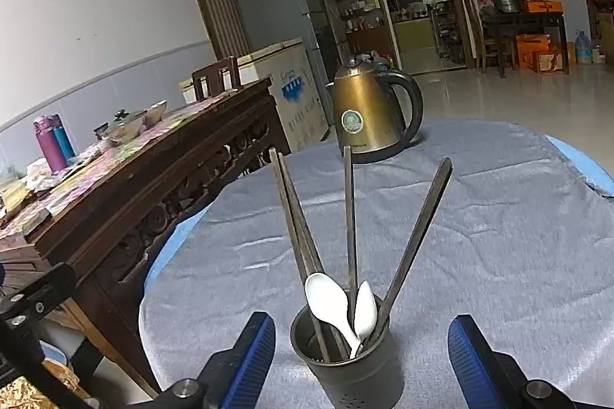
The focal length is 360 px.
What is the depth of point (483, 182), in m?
0.589
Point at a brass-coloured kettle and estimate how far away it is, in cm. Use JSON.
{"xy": [370, 113], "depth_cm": 72.6}
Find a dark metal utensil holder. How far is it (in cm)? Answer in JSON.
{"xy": [360, 382], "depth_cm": 25.6}
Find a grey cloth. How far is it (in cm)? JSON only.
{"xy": [515, 223], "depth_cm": 47.4}
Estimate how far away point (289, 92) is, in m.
2.284
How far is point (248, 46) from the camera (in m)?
2.909
